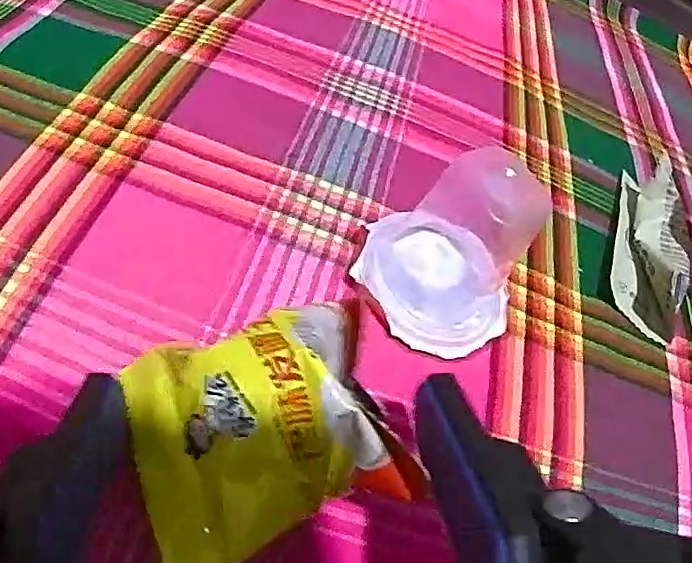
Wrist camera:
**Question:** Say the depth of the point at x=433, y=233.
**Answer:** Roughly 17.9 centimetres

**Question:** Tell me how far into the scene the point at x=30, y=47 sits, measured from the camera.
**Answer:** Roughly 18.2 centimetres

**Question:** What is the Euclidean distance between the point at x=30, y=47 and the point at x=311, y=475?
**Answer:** Roughly 17.2 centimetres

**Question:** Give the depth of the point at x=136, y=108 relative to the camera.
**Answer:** Roughly 17.9 centimetres

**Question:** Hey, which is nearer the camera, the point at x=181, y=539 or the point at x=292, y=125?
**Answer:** The point at x=181, y=539

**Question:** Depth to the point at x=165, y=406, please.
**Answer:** Roughly 10.8 centimetres

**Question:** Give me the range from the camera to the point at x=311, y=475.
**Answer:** Roughly 10.5 centimetres

